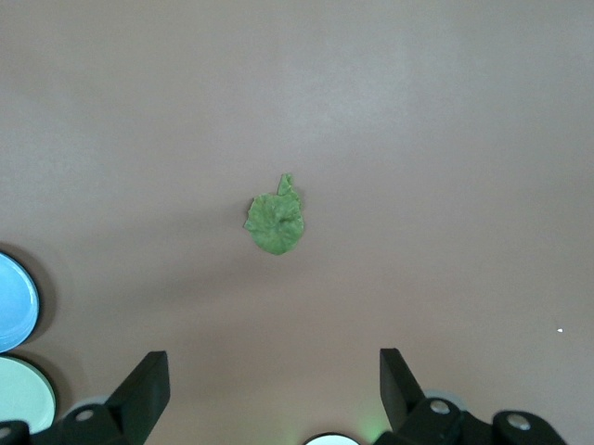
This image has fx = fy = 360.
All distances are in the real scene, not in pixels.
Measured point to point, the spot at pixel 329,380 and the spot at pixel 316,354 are 0.061 m apart.
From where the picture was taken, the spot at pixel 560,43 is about 0.566 m away.
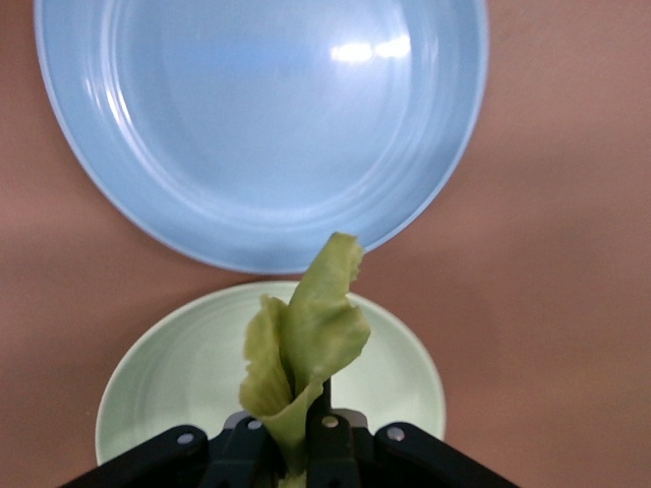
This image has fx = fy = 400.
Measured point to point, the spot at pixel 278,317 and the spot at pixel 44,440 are 0.207 m apart.
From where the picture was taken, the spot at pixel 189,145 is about 0.196 m away.
